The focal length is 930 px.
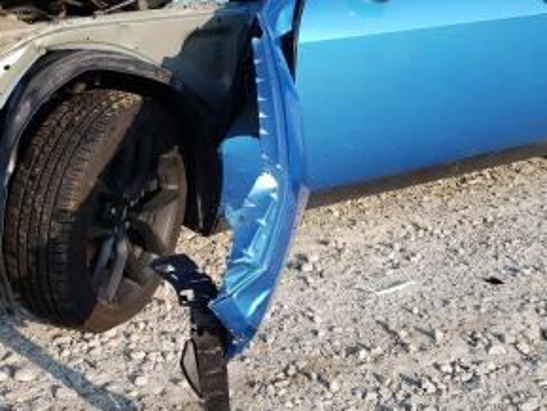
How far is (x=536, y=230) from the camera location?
4.21 m

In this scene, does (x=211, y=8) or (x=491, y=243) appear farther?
(x=491, y=243)

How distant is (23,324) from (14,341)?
11cm

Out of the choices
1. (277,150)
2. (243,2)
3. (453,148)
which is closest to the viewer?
(277,150)

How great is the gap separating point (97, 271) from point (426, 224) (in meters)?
1.68

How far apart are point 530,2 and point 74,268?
2.14 meters

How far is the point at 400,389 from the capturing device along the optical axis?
3003 millimetres

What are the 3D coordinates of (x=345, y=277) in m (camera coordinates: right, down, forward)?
(0.28, 0.28, 3.68)

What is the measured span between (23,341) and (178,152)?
0.81m

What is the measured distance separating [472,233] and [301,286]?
37.8 inches

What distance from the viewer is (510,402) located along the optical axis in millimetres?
2959

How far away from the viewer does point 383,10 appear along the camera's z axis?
3358 mm

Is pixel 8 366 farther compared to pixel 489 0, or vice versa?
pixel 489 0

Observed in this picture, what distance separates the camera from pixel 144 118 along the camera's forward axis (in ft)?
10.0

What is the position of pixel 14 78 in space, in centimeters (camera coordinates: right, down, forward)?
(-79, -38, 280)

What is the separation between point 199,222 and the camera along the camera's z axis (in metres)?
3.39

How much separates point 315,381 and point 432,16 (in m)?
1.43

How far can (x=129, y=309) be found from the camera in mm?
3210

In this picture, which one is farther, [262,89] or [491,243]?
[491,243]

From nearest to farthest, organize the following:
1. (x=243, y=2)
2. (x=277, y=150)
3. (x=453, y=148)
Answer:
(x=277, y=150) → (x=243, y=2) → (x=453, y=148)

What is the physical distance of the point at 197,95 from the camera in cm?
318

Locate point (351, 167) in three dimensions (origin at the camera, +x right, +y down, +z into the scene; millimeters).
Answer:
(293, -145, 3516)

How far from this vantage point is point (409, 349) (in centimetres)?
323
